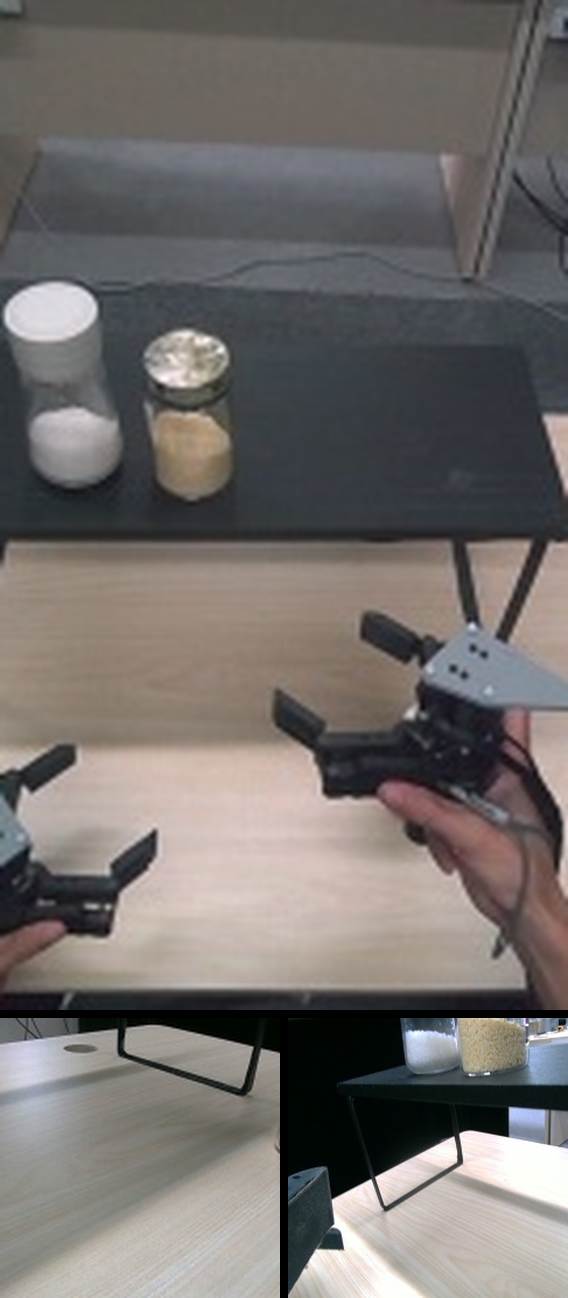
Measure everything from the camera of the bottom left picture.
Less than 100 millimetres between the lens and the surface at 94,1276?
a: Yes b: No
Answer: b: No
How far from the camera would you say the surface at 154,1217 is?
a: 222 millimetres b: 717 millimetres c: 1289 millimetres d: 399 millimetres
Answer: a: 222 millimetres
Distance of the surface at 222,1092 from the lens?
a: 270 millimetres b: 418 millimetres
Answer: b: 418 millimetres
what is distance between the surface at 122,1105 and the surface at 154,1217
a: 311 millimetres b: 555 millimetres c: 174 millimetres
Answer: c: 174 millimetres
